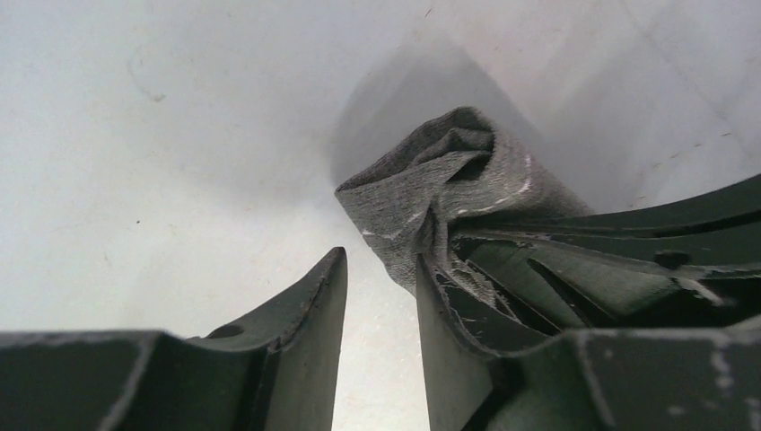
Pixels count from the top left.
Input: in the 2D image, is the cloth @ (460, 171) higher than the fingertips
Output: Yes.
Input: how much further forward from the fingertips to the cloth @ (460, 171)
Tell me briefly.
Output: 0.9in.
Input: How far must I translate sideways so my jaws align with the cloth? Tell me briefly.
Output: Approximately 1.2in right.
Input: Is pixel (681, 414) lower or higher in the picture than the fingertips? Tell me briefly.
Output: In the picture, pixel (681, 414) appears lower than the fingertips.
